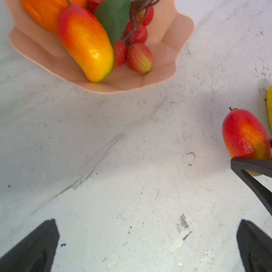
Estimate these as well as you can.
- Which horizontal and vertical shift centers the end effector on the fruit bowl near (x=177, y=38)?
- 1.9 inches right, 3.0 inches up
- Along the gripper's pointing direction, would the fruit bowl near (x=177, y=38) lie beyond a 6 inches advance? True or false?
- true
